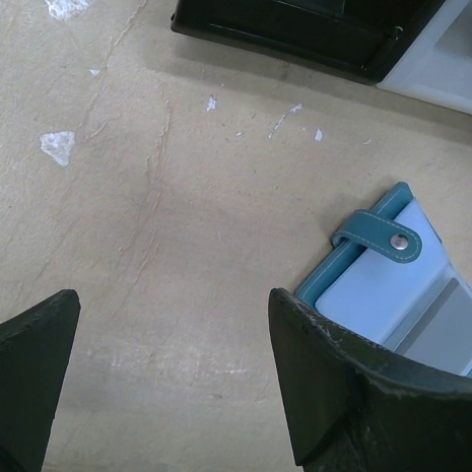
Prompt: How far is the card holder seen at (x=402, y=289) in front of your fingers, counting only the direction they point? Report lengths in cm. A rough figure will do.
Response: 6 cm forward.

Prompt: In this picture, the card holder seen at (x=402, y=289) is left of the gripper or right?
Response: For the card holder seen at (x=402, y=289), it's right.

